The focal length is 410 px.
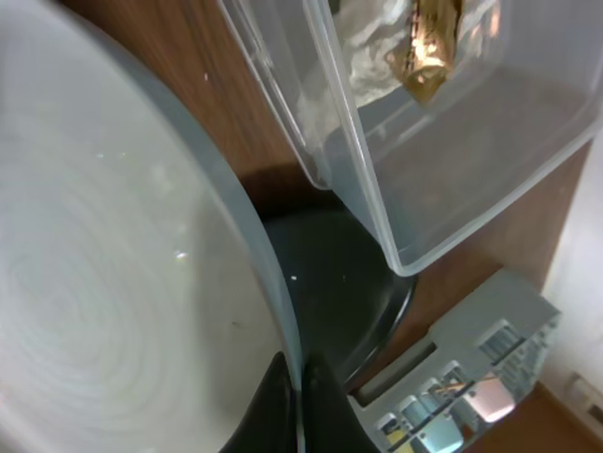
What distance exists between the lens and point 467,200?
0.258 metres

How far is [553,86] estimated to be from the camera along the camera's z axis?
276 millimetres

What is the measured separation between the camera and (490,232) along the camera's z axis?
53.2cm

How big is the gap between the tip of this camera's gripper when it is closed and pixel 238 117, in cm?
18.3

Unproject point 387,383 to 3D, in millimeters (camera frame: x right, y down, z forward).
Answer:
(130, 236, 613)

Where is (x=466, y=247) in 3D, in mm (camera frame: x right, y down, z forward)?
(213, 27, 524)

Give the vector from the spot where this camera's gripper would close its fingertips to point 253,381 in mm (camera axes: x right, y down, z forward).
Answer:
(-13, 8, 15)

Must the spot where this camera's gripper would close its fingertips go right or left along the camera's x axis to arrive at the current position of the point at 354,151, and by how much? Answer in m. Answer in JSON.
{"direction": "right", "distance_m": 0.021}

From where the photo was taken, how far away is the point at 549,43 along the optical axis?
0.268m

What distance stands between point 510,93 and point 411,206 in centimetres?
12.0

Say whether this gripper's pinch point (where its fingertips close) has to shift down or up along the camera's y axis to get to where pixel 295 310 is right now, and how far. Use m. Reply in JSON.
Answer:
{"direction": "down", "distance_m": 0.047}

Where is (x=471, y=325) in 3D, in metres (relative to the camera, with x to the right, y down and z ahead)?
(0.257, 0.149, 0.612)

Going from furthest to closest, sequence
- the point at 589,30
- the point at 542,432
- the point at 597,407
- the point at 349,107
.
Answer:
the point at 542,432, the point at 597,407, the point at 589,30, the point at 349,107

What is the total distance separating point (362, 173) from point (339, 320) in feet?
1.023

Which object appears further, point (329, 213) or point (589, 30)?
point (329, 213)

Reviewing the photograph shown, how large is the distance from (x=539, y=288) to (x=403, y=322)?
0.455 m

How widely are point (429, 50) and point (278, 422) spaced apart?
22.8cm

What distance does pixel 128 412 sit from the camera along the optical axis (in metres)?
0.140

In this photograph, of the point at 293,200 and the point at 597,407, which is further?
the point at 597,407

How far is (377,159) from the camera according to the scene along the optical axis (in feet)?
1.010

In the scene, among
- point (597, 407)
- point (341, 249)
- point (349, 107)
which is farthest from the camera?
point (597, 407)

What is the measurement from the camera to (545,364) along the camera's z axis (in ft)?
3.530

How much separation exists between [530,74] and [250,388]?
296 millimetres

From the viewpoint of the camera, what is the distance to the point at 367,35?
227 millimetres

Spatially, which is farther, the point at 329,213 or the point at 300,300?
the point at 300,300

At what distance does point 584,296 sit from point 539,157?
2.166 feet

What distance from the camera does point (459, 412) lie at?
683 millimetres
